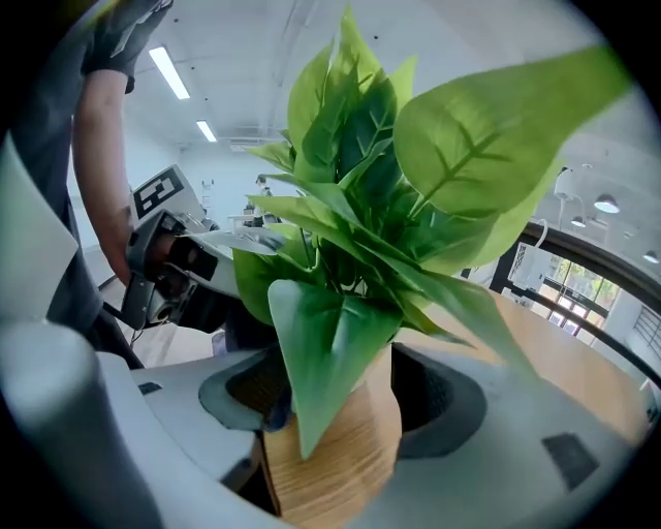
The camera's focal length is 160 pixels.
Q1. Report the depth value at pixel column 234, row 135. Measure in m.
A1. about 3.27 meters

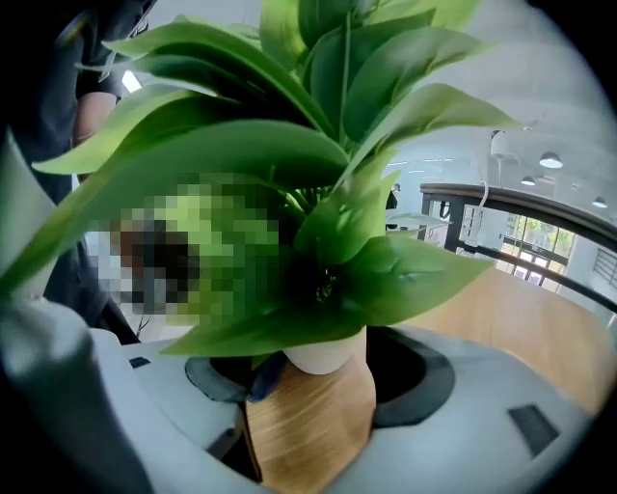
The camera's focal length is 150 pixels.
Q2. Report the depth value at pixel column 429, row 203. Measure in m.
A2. about 0.54 meters

